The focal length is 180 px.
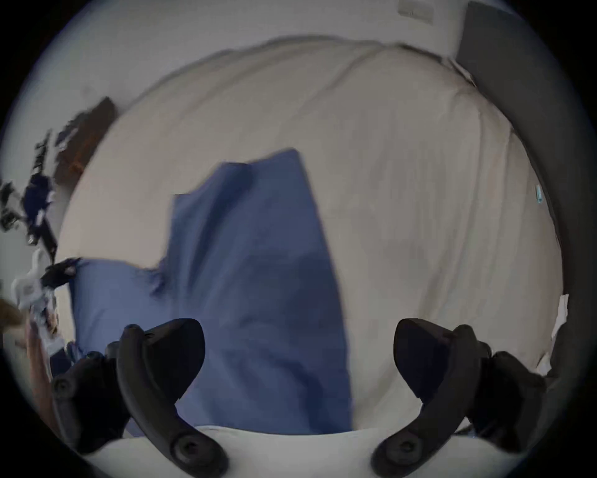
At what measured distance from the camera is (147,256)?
0.157 metres

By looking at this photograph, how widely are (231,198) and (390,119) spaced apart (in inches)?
8.41

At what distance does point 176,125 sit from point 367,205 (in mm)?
342

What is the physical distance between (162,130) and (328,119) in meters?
0.313

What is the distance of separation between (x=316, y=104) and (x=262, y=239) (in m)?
0.195

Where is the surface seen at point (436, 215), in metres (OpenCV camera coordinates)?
(0.129, -0.022, 0.132)

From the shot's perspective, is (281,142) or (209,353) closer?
(209,353)

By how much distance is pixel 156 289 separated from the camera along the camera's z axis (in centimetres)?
14.5

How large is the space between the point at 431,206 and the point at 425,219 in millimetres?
18

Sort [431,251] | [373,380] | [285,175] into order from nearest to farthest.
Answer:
[373,380], [431,251], [285,175]

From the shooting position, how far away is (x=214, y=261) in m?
0.145

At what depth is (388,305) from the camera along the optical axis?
0.391 ft

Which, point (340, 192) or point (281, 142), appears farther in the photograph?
point (281, 142)

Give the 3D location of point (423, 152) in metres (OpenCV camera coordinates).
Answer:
(0.143, -0.100, 0.153)

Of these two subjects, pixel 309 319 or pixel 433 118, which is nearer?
pixel 309 319

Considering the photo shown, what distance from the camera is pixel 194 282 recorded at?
0.142 metres

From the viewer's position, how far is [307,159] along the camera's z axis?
0.164 m

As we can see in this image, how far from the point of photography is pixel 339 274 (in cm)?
13.0

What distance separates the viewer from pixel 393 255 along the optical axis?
0.129 meters

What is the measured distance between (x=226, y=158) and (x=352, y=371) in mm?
241

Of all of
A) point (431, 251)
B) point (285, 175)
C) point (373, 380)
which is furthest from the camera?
point (285, 175)

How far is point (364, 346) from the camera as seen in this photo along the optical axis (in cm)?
11.3

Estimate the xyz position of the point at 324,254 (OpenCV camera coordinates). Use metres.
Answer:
(0.020, 0.011, 0.134)
